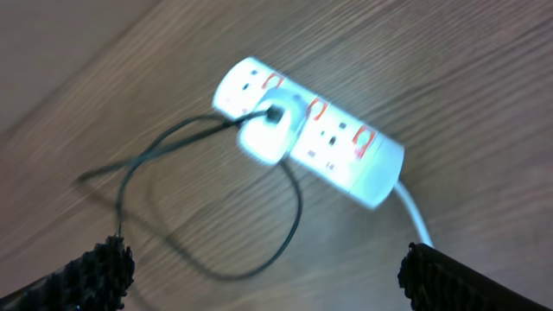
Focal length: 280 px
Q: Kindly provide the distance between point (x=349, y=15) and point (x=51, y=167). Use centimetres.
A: Point (x=51, y=167) lies at a distance from point (x=349, y=15) of about 46.3cm.
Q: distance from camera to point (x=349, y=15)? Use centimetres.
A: The z-distance from the camera to point (x=349, y=15) is 29.0cm.
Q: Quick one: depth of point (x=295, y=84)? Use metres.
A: The z-distance from the camera to point (x=295, y=84) is 0.291m.
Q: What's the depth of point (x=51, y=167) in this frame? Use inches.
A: From the lens, point (x=51, y=167) is about 16.4in away.
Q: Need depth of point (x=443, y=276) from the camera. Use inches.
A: Point (x=443, y=276) lies at roughly 3.0in from the camera.
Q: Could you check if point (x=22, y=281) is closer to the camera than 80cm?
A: Yes.
